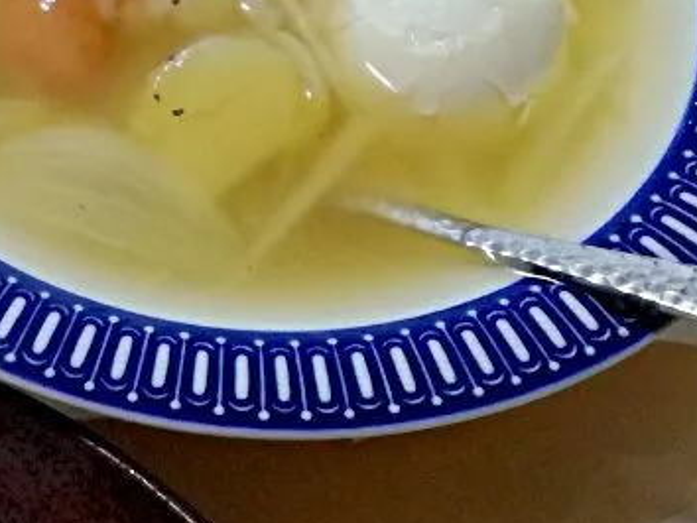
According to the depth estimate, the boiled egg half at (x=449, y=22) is 51.9 cm from the camera.
